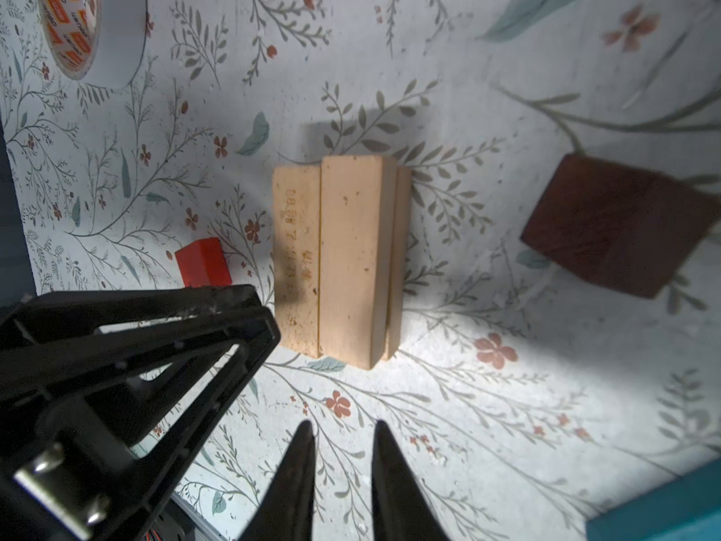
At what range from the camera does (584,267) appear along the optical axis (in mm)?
89

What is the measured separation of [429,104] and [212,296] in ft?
0.368

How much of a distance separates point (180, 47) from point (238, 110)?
0.059 meters

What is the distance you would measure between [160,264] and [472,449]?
0.237 meters

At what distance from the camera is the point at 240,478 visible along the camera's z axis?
0.232 meters

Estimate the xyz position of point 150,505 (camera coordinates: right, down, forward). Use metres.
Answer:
(-0.066, 0.069, 0.092)

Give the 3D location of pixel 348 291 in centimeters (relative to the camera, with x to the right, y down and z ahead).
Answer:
(-0.5, 0.7, 11.5)

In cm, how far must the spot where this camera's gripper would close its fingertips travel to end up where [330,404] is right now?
8.0

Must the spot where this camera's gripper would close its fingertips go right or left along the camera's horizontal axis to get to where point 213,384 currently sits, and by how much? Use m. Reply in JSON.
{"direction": "left", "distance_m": 0.046}

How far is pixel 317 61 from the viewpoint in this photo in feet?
0.437

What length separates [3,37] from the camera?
0.286 meters

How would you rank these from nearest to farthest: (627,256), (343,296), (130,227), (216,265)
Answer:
(627,256) < (343,296) < (216,265) < (130,227)

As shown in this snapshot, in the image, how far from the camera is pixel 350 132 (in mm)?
133

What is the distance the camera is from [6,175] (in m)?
0.396

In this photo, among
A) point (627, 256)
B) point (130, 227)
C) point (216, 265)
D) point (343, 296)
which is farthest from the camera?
point (130, 227)

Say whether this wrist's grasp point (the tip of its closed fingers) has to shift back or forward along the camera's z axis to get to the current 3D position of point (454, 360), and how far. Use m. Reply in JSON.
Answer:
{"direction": "forward", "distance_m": 0.037}

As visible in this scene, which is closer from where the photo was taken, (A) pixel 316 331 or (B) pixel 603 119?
(B) pixel 603 119

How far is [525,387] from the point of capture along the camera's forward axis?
121 millimetres

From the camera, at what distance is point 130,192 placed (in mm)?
228

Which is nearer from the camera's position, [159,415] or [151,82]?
[159,415]

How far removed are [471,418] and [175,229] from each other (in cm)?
21.3

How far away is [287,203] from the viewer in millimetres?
121

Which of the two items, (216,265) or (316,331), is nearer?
(316,331)

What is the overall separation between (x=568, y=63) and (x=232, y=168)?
0.516 ft

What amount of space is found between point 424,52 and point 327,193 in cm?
6.1

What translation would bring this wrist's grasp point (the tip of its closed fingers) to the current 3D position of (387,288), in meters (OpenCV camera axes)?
(0.017, -0.042, 0.024)

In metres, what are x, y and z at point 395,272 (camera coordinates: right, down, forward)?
(0.014, 0.001, 0.124)
